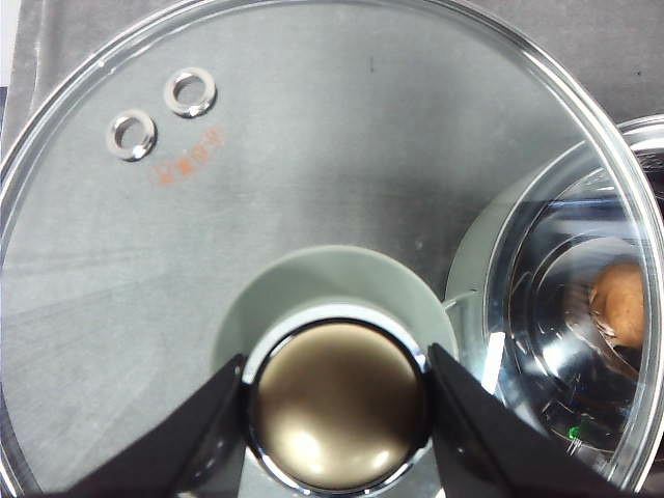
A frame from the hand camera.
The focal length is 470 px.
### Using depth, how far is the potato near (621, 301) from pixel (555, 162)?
about 11.9cm

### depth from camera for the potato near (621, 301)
about 32.4cm

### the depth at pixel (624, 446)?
about 19.5cm

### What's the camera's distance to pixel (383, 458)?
about 7.9cm

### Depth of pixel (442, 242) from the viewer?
about 41.5cm

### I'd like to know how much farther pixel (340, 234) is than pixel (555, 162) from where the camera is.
about 14.7cm

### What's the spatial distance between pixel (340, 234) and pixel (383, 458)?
about 34.7cm

